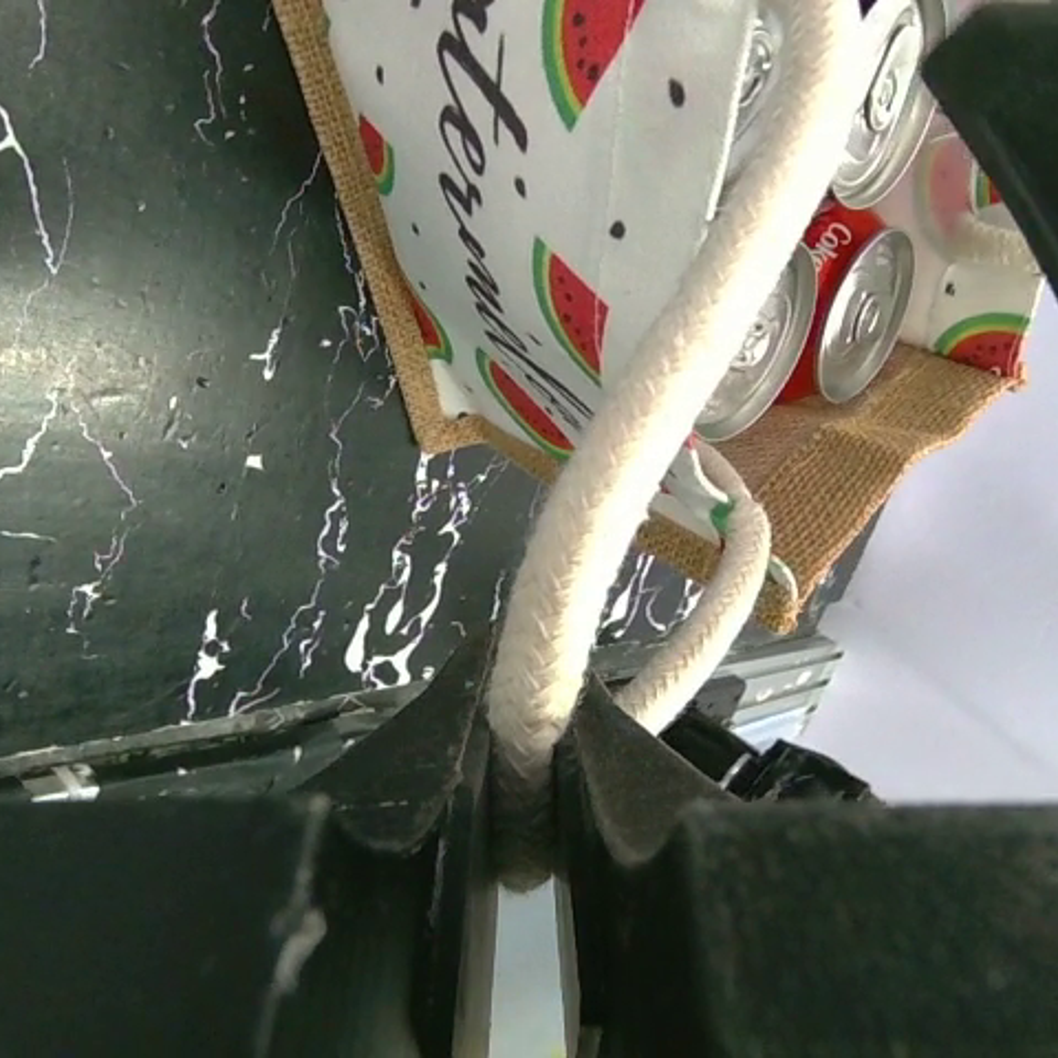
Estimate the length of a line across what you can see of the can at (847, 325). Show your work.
Physical size ≈ 5.5 cm
Endpoints: (835, 402), (866, 213)
Size in the image = √((866 − 835)² + (402 − 213)²) = 192 px
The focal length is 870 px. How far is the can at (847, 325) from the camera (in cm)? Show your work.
Depth = focal length × physical size ÷ size in the image = 870 × 5.5 ÷ 192 = 24.9 cm
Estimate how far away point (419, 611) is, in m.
0.355
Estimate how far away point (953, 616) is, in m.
0.730
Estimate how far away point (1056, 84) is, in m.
0.115
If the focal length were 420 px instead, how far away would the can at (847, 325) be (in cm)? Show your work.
Depth = focal length × physical size ÷ size in the image = 420 × 5.5 ÷ 192 = 12.0 cm
